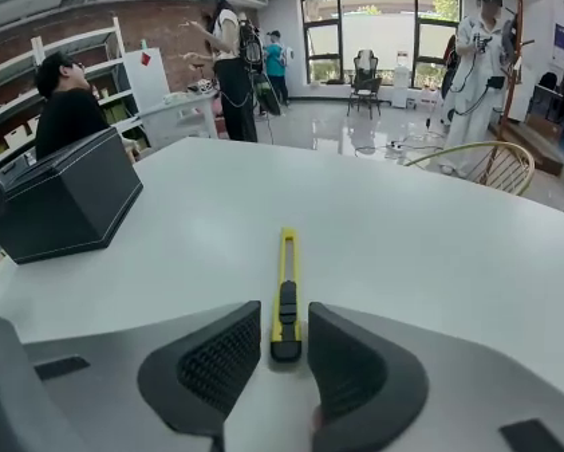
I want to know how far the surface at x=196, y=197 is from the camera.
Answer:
0.22 m
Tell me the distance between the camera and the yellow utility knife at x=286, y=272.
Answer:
0.14 m
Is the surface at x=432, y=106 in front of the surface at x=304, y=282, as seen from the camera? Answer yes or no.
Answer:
No
